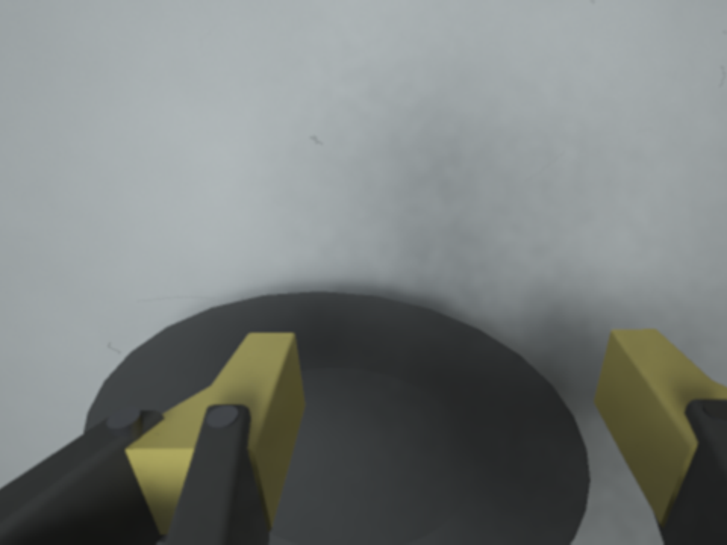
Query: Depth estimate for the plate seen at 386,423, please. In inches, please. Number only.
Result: 7.4
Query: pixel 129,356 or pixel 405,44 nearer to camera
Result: pixel 405,44
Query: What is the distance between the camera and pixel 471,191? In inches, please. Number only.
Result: 5.7
